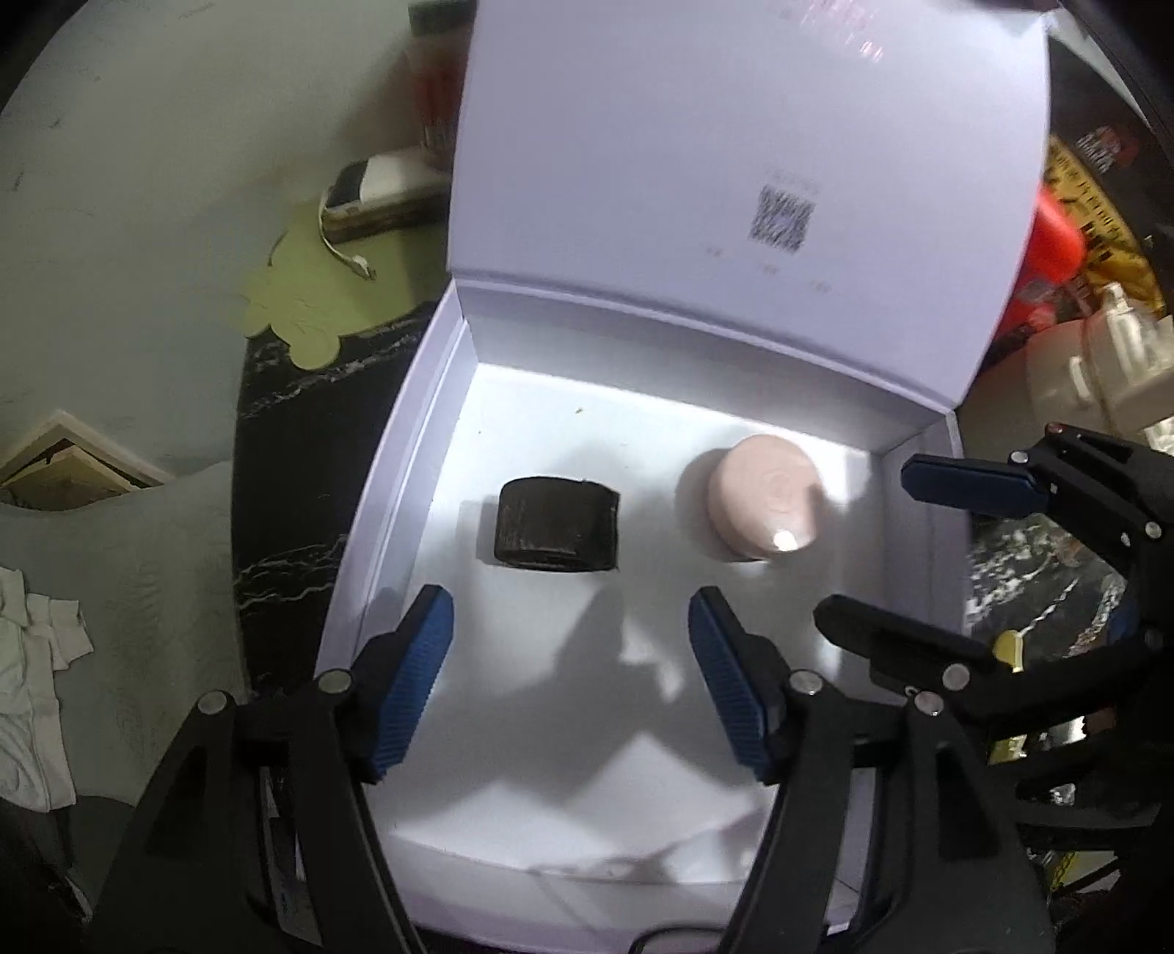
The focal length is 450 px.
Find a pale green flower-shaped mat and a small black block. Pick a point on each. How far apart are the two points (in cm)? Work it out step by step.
Pale green flower-shaped mat: at (309, 294), depth ≈ 19.4 cm
Small black block: at (558, 523), depth ≈ 13.2 cm
Gap in the image plane ≈ 17.1 cm
Depth gap = 19.4 - 13.2 = 6.2 cm
Distance = sqrt(gap in the image plane^2 + depth gap^2) = sqrt(17.1^2 + 6.2^2) = 18.2 cm
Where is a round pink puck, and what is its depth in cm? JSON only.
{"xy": [764, 507], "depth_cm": 15.0}
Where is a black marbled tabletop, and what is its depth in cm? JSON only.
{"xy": [287, 441], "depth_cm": 16.8}
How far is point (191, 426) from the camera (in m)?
0.19
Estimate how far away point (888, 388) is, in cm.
15.0
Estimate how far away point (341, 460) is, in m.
0.17
